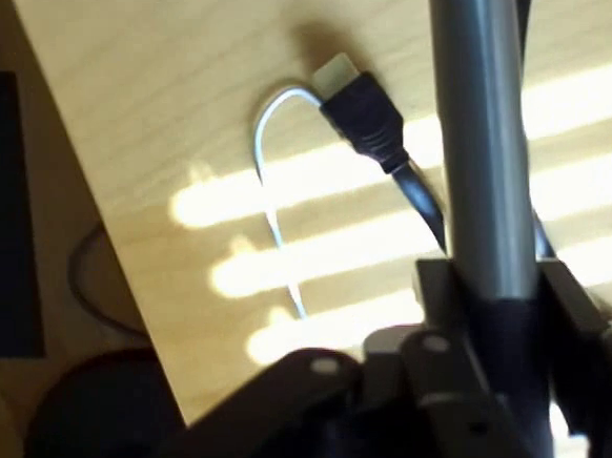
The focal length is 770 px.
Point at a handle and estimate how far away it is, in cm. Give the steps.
Pixel: (475, 45)
Edges: (435, 70), (520, 63)
Size in pixels = √((520 − 435)² + (70 − 63)²) = 85 px
True size ≈ 1.6 cm
Depth = focal length × true size ÷ size in pixels = 770 × 1.6 ÷ 85 = 14.5 cm
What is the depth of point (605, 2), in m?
0.247
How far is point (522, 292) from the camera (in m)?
0.152
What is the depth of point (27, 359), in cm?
110.1
